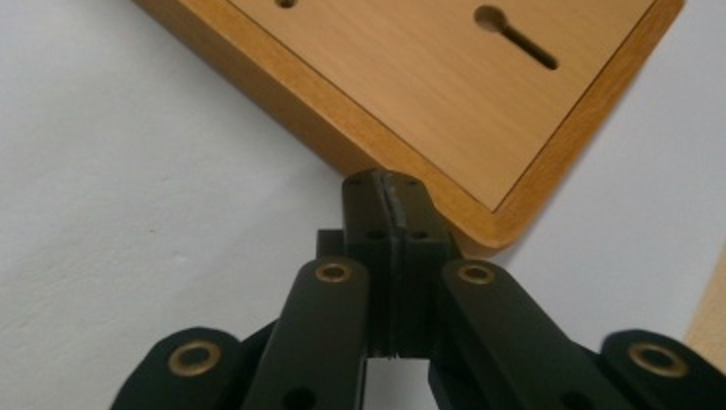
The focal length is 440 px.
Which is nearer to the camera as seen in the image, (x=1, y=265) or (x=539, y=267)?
(x=1, y=265)

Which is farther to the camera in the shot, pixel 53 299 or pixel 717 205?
pixel 717 205

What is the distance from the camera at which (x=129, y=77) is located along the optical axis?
0.410 feet

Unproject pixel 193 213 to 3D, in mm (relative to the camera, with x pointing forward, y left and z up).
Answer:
(113, 45, -2)

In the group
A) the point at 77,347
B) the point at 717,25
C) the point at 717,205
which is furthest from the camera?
the point at 717,25

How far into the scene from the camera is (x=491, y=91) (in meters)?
0.115

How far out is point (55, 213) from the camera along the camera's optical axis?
108mm

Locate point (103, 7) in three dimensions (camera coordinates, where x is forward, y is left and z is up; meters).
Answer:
(0.132, 0.080, 0.061)

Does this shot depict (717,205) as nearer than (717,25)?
Yes

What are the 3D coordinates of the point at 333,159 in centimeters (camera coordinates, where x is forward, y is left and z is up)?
(12.0, 0.8, 1.3)

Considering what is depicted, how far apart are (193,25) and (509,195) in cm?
9.4

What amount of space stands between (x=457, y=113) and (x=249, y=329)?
0.075 metres

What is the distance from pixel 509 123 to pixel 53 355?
4.84 inches

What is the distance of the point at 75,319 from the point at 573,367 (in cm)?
10.5

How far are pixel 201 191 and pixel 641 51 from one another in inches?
5.20

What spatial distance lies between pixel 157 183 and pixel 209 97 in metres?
0.030

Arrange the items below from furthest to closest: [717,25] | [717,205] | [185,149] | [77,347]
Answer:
[717,25], [717,205], [185,149], [77,347]

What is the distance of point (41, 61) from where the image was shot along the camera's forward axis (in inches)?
4.81

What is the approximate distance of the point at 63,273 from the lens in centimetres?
10.3

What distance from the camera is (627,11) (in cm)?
13.4

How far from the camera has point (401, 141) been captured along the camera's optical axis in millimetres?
106

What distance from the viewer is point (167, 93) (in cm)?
12.5

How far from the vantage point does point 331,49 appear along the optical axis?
0.113 m
